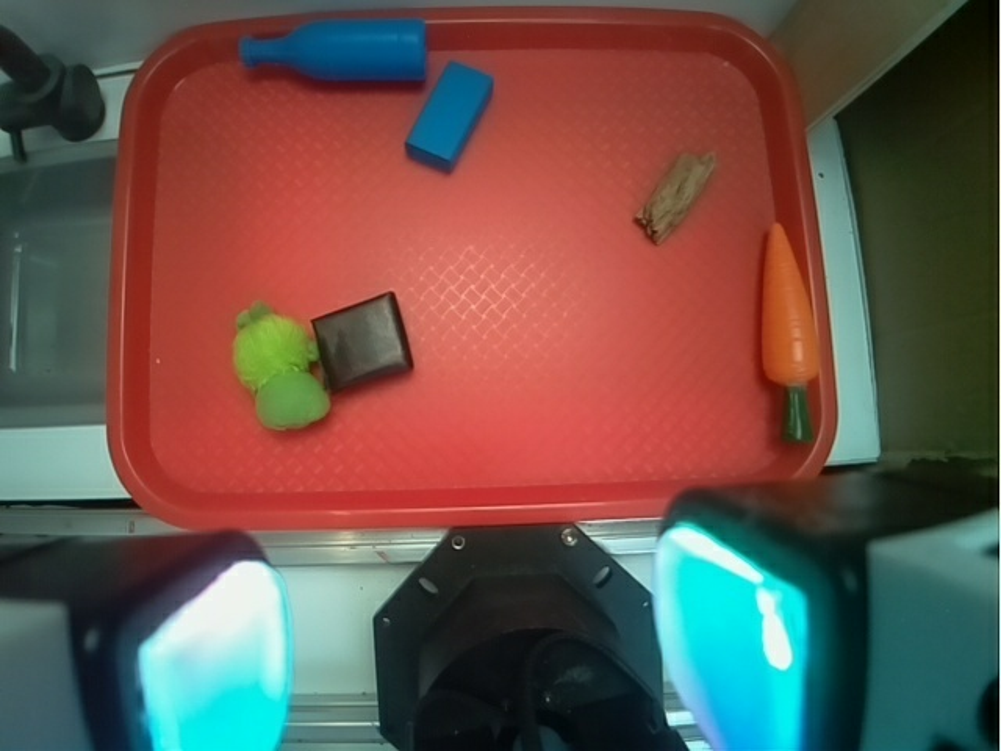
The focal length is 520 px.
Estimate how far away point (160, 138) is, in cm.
31.6
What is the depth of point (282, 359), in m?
0.285
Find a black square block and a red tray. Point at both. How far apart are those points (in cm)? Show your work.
Black square block: at (363, 338), depth ≈ 29.4 cm
Red tray: at (548, 470), depth ≈ 30.4 cm
Gap in the image plane ≈ 13.1 cm
Depth gap = 30.4 - 29.4 = 1.0 cm
Straight-line distance = sqrt(gap in the image plane^2 + depth gap^2) = sqrt(13.1^2 + 1.0^2) = 13.1 cm
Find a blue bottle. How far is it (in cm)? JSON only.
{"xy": [338, 49], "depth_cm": 29.7}
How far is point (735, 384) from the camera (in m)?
0.312
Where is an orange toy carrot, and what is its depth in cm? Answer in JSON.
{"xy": [785, 313], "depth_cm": 29.4}
